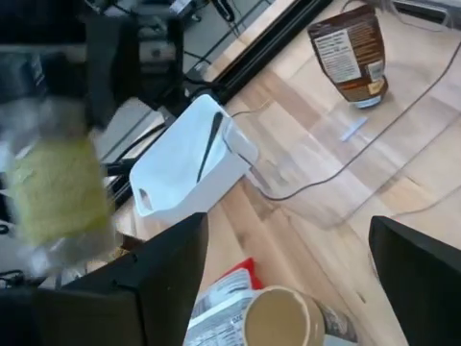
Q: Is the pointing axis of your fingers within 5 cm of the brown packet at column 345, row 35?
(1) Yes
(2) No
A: 2
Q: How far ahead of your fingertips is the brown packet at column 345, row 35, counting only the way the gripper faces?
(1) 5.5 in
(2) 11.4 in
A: 2
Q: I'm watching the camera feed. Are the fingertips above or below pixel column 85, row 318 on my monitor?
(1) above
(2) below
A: 1
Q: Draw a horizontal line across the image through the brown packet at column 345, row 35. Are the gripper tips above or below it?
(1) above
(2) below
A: 2
